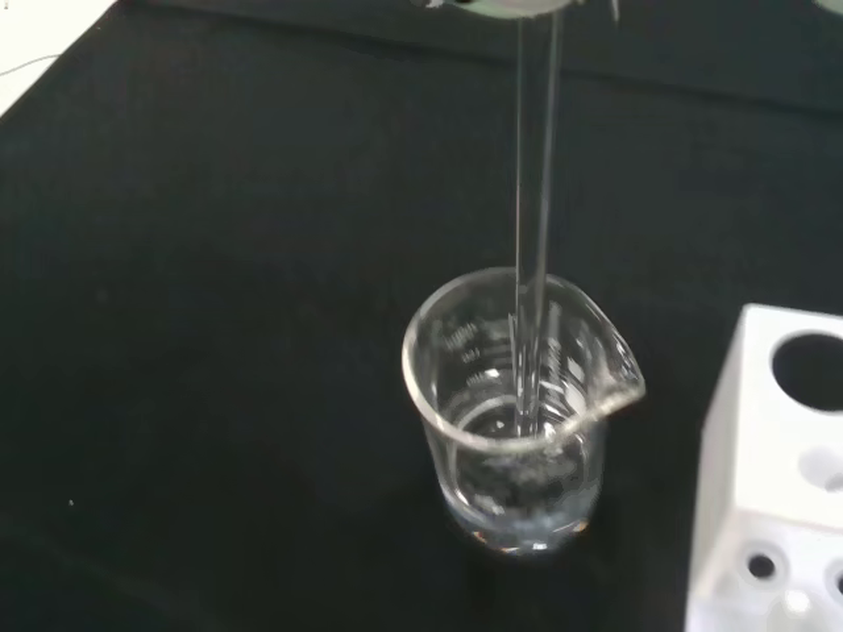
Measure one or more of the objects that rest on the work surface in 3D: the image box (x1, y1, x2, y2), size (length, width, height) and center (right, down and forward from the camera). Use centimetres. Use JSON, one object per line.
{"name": "clear glass beaker", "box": [402, 269, 645, 554], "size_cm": [6.7, 6.7, 9.2], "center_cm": [3.4, 4.0, 29.2]}

